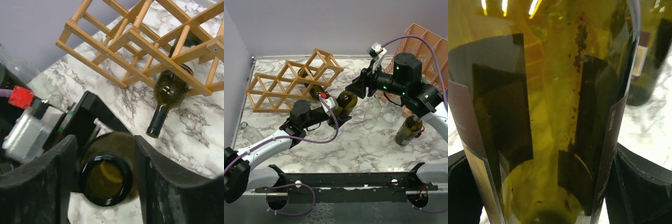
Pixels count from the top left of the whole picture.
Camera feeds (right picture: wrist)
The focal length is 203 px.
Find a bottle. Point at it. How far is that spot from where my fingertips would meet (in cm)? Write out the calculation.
Where the fingertips would meet: pixel (546, 140), depth: about 14.9 cm
Bottle: pixel (543, 93), depth: about 6.0 cm
Ahead = object depth - fingertip depth = 6.0 - 14.9 = -8.9 cm
Right of the fingertips: about 0.3 cm
Down from the fingertips: about -2.5 cm
Straight-line distance = sqrt(ahead^2 + right^2 + down^2) = sqrt((-8.9)^2 + 0.3^2 + (-2.5)^2) = 9.2 cm
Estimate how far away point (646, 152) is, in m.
0.365
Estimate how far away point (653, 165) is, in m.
0.090
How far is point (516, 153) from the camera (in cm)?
6.8
